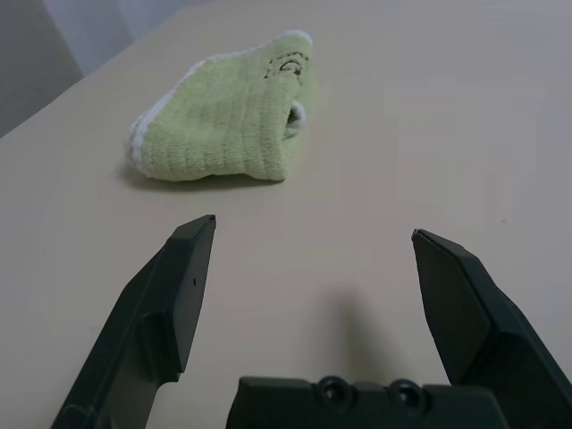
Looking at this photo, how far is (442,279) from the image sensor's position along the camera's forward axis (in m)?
0.100

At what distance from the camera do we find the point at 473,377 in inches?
3.31

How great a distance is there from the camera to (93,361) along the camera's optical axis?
6.4 cm

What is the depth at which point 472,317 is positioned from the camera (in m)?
0.083

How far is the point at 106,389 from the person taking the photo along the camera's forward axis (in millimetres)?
60

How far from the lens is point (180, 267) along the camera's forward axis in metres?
0.086

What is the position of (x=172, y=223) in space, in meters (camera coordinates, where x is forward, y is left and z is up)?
(0.225, 0.072, -0.004)

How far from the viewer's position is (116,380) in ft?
0.206

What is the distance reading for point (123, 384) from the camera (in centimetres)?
6.5

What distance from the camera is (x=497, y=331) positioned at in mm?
75

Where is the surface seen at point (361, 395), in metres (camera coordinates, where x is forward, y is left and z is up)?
(0.057, -0.012, -0.029)

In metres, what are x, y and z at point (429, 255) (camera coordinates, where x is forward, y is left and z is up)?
(0.110, -0.045, -0.012)
